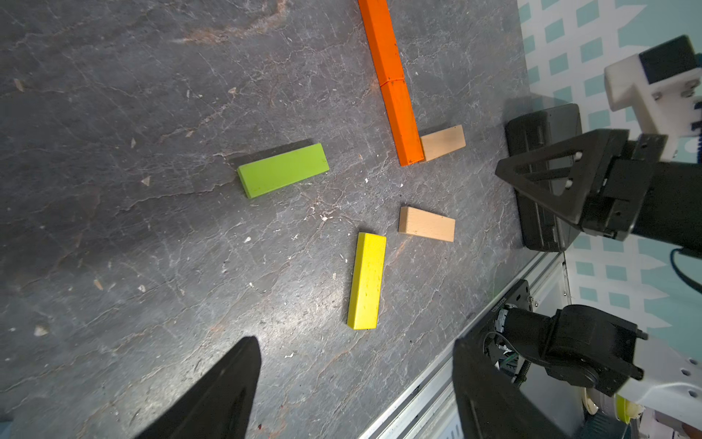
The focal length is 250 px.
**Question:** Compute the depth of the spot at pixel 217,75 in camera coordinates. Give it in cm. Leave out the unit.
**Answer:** 19.1

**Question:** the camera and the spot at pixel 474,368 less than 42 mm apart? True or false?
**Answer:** False

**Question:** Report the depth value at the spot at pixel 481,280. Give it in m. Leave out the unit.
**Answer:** 0.385

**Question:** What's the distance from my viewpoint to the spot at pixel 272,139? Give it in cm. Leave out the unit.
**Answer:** 21.3

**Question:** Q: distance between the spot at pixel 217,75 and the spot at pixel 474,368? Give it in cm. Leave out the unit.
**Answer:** 23.4

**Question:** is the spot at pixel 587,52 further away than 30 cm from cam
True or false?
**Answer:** True

